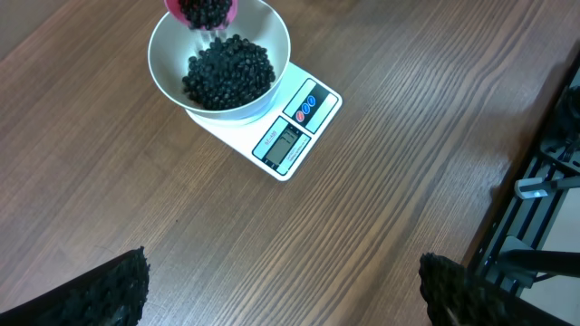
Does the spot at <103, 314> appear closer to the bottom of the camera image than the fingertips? yes
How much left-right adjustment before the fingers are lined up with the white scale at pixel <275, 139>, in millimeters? left 22 millimetres
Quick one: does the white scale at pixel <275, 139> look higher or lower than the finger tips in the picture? higher
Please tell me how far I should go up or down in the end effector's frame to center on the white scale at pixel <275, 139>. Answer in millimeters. down 75 millimetres
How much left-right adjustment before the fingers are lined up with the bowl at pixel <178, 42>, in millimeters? left 147 millimetres
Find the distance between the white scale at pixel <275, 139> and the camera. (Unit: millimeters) 402 millimetres
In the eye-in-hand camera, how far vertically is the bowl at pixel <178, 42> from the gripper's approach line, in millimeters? up 47 millimetres
